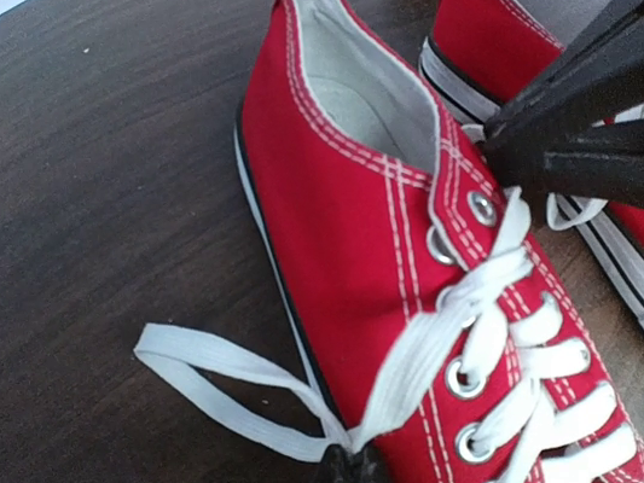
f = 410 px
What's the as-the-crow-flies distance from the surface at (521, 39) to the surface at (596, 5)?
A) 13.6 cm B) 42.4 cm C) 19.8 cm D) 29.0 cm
D
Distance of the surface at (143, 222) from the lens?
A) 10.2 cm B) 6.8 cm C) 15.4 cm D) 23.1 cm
C
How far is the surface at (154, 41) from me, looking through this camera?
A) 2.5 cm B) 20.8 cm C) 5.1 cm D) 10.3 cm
B
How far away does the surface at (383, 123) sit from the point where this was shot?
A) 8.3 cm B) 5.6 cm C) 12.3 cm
C
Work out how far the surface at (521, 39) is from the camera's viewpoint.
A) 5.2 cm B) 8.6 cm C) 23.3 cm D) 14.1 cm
D
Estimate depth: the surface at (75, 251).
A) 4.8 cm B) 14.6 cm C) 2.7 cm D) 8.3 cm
B
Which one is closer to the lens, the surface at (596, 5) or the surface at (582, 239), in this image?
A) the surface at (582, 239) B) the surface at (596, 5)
A
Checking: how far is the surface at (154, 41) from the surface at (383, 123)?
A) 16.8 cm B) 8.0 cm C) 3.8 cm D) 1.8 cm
A
